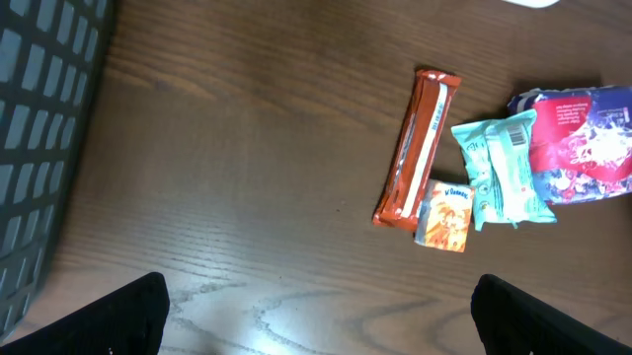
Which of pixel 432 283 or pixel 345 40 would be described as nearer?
pixel 345 40

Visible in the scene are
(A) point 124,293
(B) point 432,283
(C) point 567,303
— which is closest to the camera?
(A) point 124,293

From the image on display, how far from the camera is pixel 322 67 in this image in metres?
0.341

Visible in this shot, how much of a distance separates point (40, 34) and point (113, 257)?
20.3 centimetres

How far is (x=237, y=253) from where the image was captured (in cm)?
33.4

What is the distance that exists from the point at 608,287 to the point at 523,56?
13.03 inches

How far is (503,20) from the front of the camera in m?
0.379

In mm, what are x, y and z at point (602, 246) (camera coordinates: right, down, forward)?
(380, 90, 424)

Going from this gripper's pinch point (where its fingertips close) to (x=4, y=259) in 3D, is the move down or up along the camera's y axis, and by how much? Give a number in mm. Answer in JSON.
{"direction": "down", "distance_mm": 23}

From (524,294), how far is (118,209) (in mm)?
337

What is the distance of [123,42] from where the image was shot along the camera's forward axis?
30.3cm

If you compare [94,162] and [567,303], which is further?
[567,303]

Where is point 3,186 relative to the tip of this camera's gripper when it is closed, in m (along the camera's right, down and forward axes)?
(-0.196, -0.028, 0.103)

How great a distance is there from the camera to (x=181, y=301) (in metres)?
0.325

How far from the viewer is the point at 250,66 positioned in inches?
12.86

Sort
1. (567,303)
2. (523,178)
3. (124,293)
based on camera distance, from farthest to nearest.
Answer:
(567,303) → (523,178) → (124,293)

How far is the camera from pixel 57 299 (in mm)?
303

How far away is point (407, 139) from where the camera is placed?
0.349 meters

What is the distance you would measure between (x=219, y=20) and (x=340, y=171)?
0.645ft

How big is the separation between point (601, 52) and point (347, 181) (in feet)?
1.230

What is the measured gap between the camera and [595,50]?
0.406 meters

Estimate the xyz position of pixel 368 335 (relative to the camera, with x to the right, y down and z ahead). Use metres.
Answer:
(0.058, 0.181, 0.367)

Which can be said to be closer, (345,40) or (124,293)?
(124,293)

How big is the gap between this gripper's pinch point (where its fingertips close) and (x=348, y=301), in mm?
287

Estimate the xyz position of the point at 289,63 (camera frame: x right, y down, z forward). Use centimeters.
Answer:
(-3.0, -12.0, 33.4)

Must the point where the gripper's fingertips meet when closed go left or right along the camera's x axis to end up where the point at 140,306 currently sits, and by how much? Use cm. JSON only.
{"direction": "left", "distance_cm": 4.6}

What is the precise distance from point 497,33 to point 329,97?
0.222 meters
